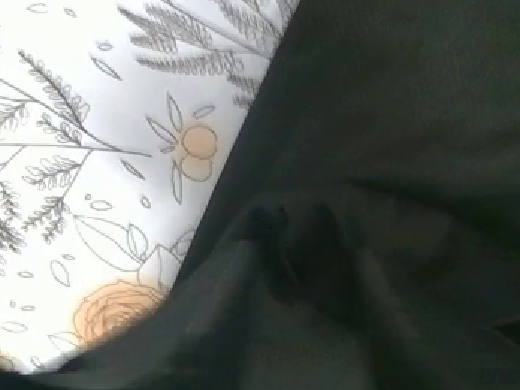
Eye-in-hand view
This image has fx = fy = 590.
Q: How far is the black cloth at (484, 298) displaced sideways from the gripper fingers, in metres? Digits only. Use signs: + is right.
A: +0.054
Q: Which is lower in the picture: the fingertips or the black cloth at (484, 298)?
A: the black cloth at (484, 298)
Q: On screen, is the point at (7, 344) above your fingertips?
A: no
